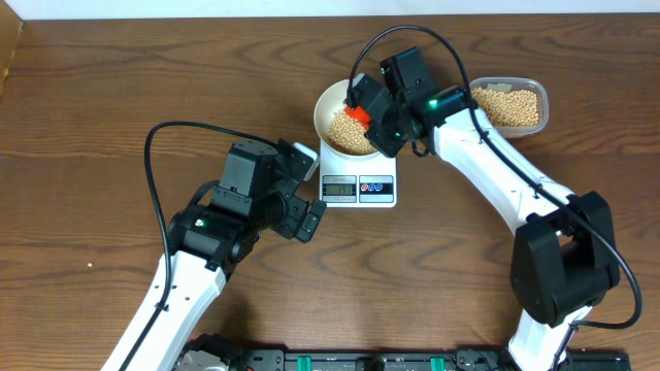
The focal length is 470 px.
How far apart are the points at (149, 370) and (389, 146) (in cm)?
49.2
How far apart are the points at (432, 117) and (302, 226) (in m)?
0.241
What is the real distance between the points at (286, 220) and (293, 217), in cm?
1.2
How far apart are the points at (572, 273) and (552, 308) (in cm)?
4.2
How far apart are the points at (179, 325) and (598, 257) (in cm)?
42.0
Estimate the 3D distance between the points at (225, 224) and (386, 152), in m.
0.347
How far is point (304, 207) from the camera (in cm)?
65.6
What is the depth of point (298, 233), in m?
0.691
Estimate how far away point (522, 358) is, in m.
0.654
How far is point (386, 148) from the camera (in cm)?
77.4
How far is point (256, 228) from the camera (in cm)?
54.7
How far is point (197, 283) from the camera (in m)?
0.475
